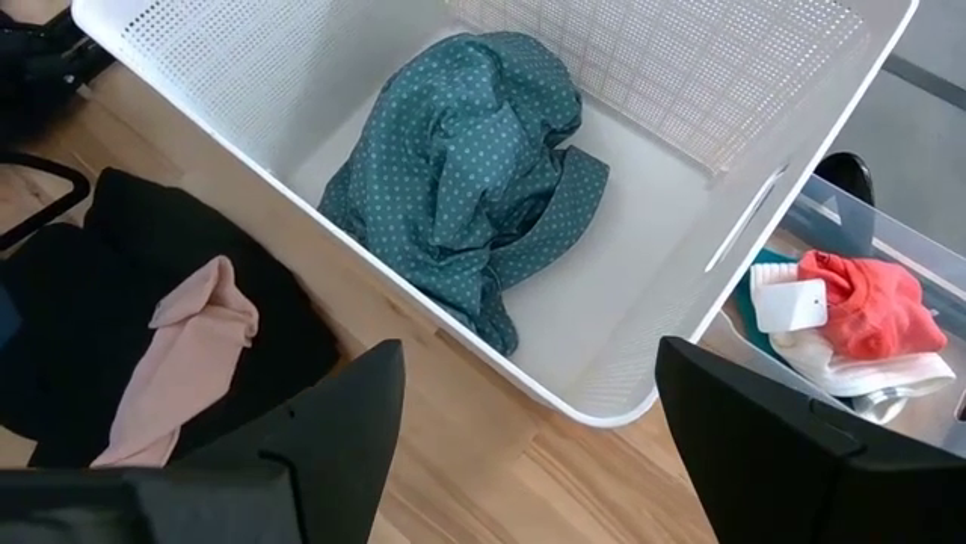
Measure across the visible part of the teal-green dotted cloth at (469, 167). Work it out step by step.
Actual size ≈ 19.1 cm
Endpoints: (373, 110), (582, 234)
Size in pixels = √((582 − 373)² + (234 − 110)²) = 243 px
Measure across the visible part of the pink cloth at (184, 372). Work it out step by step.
Actual size ≈ 6.7 cm
Endpoints: (143, 354), (227, 391)
Size in pixels = √((227 − 143)² + (391 − 354)²) = 92 px
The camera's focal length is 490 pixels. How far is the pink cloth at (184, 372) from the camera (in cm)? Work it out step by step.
Depth = focal length × actual size / size in pixels = 490 × 6.7 / 92 = 35.7 cm
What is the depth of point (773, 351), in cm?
38.6
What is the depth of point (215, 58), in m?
0.349
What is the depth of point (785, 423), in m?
0.067
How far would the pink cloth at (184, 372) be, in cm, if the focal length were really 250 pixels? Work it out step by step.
Depth = focal length × actual size / size in pixels = 250 × 6.7 / 92 = 18.2 cm
